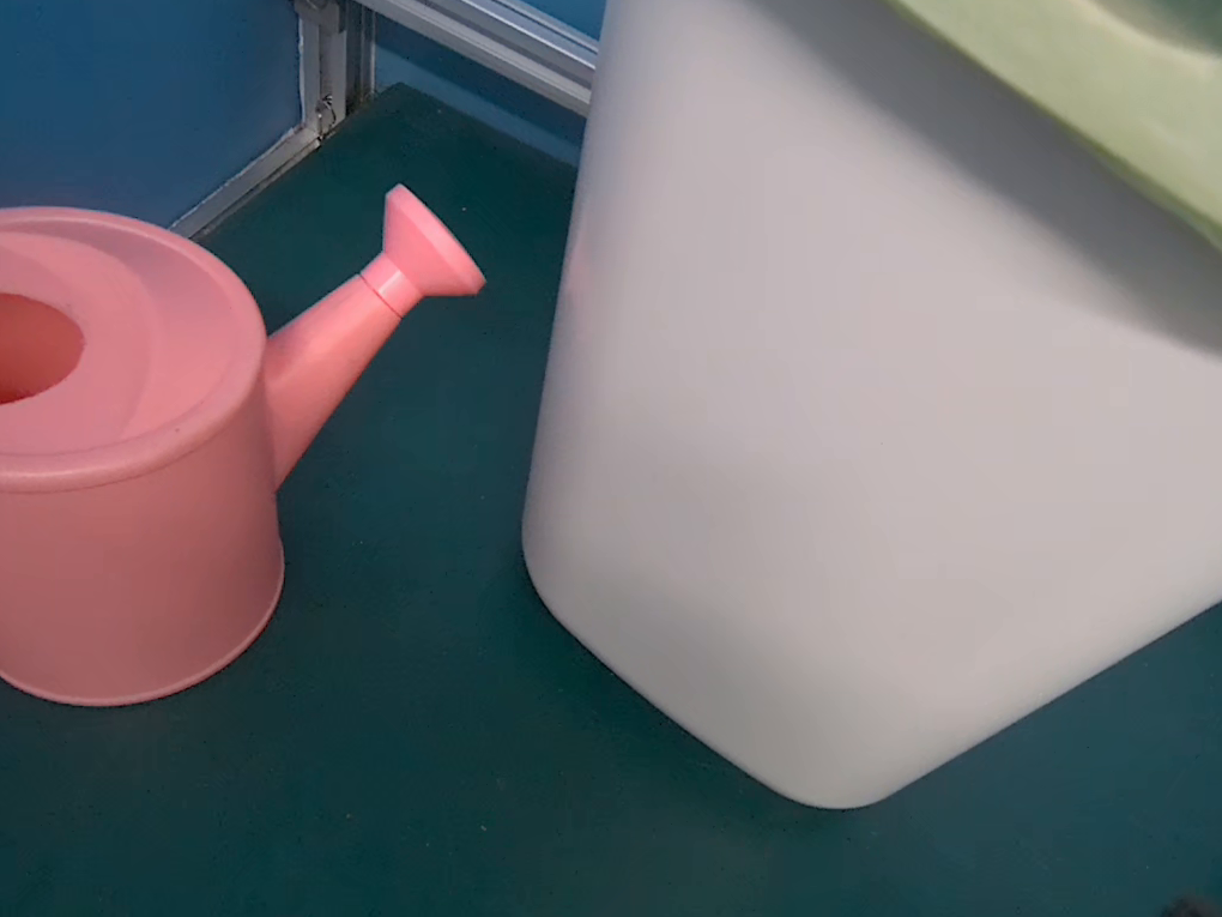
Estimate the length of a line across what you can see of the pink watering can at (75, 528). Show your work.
Physical span ≈ 14.1 cm
Opposite edges: (57, 209), (85, 704)
Span in the image = √((85 - 57)² + (704 - 209)²) = 496 px
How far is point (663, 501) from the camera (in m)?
0.247
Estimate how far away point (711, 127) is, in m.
0.170
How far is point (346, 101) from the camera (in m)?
0.505
